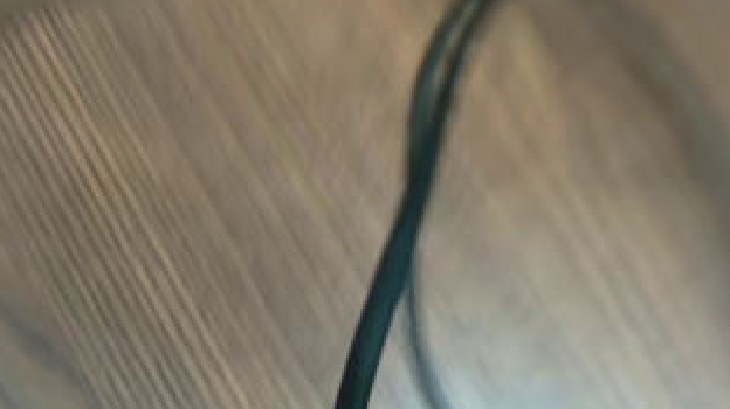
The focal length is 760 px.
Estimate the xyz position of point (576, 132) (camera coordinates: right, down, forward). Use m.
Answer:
(0.062, -0.021, 0.227)

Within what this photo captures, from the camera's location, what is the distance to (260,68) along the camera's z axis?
21.9 cm

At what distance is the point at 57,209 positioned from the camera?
0.21 meters

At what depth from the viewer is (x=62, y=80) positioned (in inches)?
8.36

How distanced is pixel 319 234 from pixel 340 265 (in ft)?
0.03

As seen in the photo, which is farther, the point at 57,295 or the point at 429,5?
the point at 429,5

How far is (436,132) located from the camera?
8.75 inches

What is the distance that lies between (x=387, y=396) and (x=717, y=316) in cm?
10.0

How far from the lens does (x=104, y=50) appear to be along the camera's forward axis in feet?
0.70

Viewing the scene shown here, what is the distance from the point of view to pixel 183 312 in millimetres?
206

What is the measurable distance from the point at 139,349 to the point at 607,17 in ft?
0.55

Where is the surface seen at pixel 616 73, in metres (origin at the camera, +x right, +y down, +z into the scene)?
(0.075, -0.039, 0.232)

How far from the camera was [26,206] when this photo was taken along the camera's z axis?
20.6cm

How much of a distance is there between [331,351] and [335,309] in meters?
0.01

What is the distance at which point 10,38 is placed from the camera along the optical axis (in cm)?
21.3

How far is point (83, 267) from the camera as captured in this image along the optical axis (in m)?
0.20

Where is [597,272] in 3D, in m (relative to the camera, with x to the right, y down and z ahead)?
(0.067, 0.020, 0.222)

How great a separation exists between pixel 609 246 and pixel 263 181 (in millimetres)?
102

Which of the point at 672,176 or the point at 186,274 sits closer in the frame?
the point at 186,274

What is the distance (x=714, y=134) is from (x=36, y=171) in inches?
7.79
